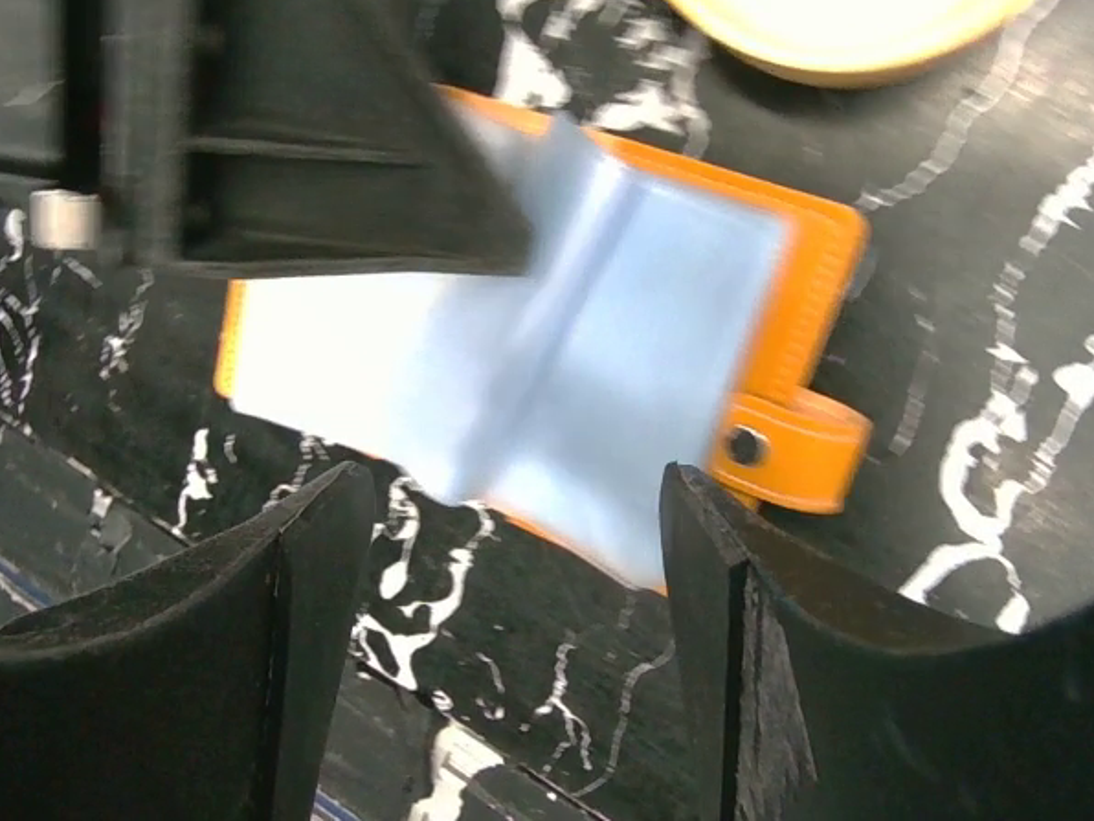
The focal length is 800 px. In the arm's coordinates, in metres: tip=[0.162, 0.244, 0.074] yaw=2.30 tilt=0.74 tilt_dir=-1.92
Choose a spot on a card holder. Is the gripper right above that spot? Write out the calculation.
Card holder: at (531, 384)
Going straight down, the gripper lands at: (597, 418)
Error right in the image: about -0.018 m
Error up in the image: about 0.007 m
Image right, in the arm's axes = (cos(yaw), sin(yaw)) = (cos(2.30), sin(2.30)) = (-0.666, 0.746)
Image up, in the arm's axes = (-sin(yaw), cos(yaw)) = (-0.746, -0.666)
Move = error right * image right + error up * image up = -0.018 * (-0.666, 0.746) + 0.007 * (-0.746, -0.666) = (0.007, -0.018) m
New position = tip + move = (0.162, 0.244) + (0.007, -0.018) = (0.169, 0.226) m
Distance to move = sqrt(0.007^2 + (-0.018)^2) = 0.019 m
Lined up (within 0.02 m)? 0.019 < 0.02, so yes
